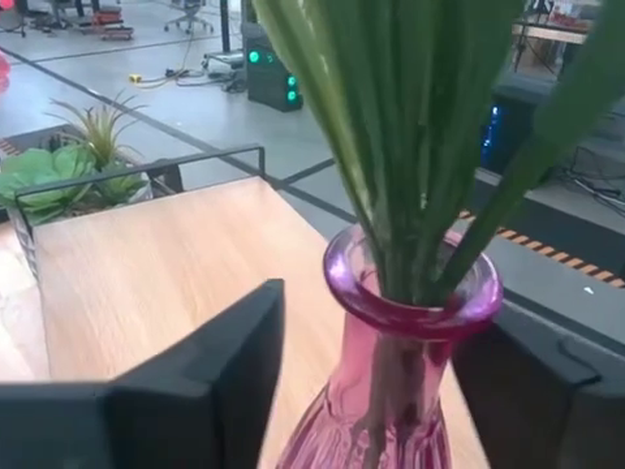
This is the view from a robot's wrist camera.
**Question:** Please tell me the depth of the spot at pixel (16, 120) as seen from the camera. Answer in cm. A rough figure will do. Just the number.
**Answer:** 285

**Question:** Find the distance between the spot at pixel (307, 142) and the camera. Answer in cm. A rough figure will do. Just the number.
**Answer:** 292

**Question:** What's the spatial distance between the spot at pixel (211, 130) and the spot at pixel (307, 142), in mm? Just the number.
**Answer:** 693

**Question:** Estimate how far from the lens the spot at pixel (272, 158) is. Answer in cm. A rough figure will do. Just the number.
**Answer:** 270

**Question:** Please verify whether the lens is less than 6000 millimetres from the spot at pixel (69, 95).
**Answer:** Yes

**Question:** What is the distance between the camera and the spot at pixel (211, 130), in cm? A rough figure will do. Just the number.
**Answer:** 299

